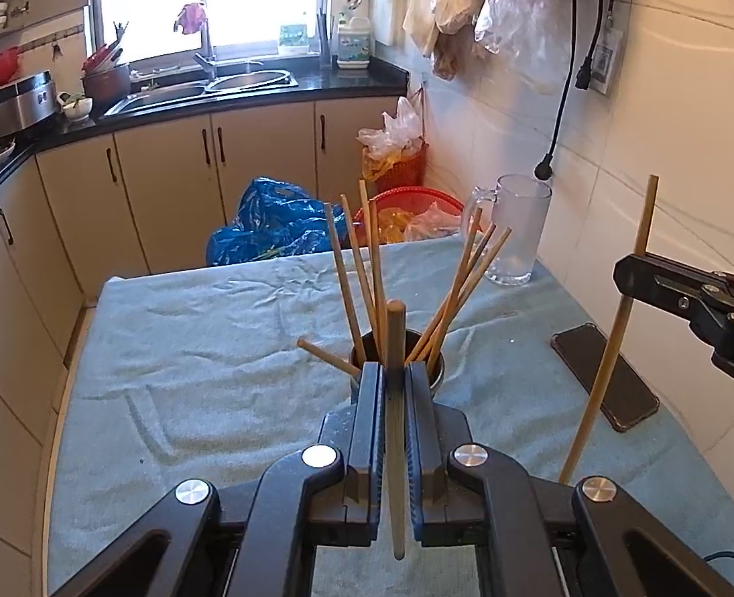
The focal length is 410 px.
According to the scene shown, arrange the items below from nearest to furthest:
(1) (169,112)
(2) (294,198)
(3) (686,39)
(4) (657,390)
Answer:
(3) (686,39) → (4) (657,390) → (2) (294,198) → (1) (169,112)

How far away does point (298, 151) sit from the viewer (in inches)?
54.91

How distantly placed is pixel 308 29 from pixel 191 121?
0.792 metres

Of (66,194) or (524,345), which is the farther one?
(66,194)

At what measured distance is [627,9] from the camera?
0.421 metres

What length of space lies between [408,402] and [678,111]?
1.943 feet

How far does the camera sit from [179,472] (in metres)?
0.350

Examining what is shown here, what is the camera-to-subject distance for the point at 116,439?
366mm

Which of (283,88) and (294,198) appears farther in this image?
(283,88)

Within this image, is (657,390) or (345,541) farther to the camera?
(657,390)

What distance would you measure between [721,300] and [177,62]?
2.059 metres

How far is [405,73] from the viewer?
1.318 m

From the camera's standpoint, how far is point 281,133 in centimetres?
133.8

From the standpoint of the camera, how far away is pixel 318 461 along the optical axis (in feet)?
0.262

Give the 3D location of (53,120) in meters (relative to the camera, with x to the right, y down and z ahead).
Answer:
(-1.244, -0.654, 1.151)

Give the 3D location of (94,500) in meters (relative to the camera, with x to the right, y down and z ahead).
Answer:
(-0.273, 0.204, 0.307)

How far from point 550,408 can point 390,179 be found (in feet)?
3.332

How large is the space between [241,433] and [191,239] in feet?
4.182

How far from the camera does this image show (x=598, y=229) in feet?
2.093

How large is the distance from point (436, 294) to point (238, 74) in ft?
4.962

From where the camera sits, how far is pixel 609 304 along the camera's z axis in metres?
0.645

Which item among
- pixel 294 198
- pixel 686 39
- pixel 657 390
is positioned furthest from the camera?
pixel 294 198

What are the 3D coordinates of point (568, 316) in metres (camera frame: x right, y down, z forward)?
(0.286, 0.029, 0.538)
